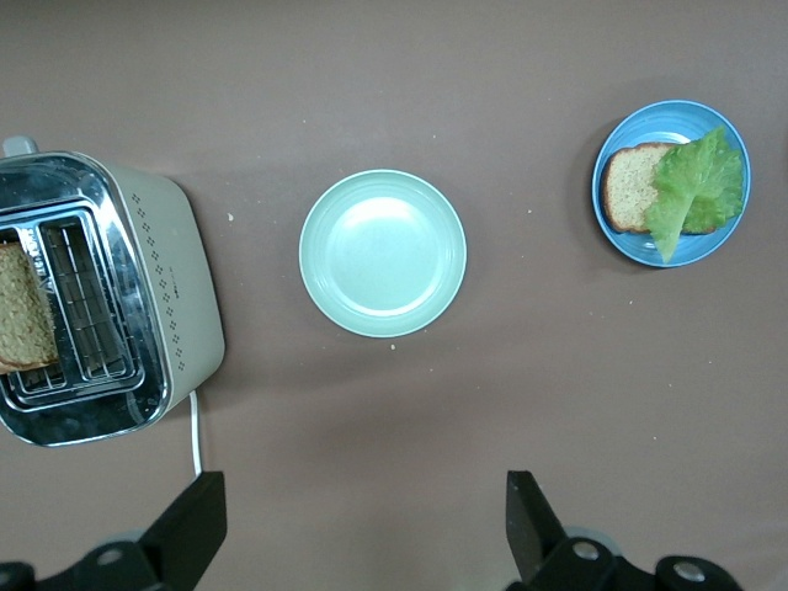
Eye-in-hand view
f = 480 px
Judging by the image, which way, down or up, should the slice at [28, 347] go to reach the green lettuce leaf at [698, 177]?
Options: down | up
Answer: up
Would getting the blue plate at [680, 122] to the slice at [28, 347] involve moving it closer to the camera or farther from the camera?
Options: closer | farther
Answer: closer
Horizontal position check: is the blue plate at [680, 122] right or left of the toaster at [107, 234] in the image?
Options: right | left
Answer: right
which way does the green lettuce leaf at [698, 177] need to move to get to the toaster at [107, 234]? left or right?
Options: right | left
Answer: left
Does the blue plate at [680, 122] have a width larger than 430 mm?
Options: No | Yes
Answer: No
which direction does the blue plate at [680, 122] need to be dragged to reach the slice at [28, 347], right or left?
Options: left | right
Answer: left
